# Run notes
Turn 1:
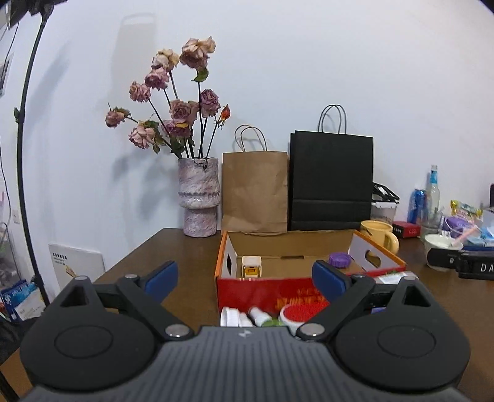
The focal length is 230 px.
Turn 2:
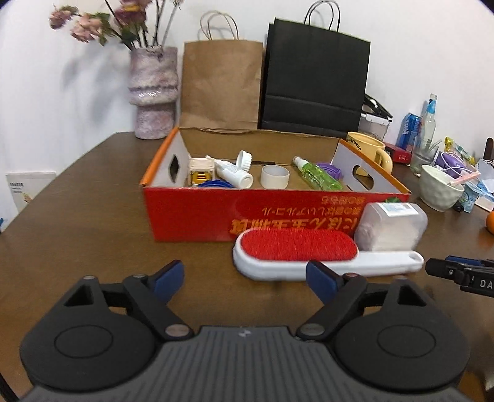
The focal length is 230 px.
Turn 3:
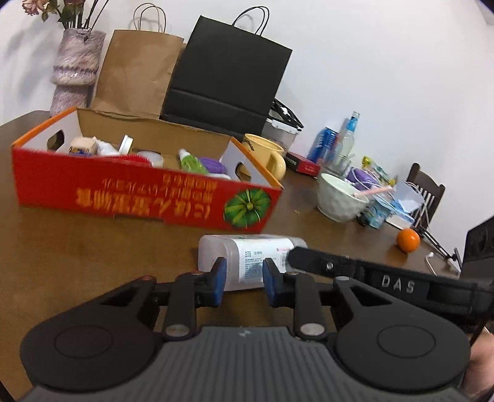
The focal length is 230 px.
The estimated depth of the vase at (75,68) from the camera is 14 inches.
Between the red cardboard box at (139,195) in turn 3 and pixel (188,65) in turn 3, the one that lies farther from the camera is pixel (188,65) in turn 3.
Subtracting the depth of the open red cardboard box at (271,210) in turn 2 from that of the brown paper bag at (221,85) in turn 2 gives 11 inches.
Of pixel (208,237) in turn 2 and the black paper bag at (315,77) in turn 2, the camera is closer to pixel (208,237) in turn 2.
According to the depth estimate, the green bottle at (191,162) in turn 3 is 15 inches from the camera.
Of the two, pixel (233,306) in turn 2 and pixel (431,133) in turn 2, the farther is pixel (431,133) in turn 2.
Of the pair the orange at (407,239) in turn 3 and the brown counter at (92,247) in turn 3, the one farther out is the orange.
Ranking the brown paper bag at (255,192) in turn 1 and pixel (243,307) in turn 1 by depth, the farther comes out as the brown paper bag at (255,192) in turn 1.
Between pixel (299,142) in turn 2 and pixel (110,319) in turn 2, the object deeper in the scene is pixel (299,142) in turn 2.
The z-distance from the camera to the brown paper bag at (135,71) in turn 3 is 18 inches.
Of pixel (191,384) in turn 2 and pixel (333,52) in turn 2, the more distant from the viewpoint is pixel (333,52) in turn 2.
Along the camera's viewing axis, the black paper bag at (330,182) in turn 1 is 25 inches out.
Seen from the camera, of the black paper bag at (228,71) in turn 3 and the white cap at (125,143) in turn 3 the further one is the black paper bag.
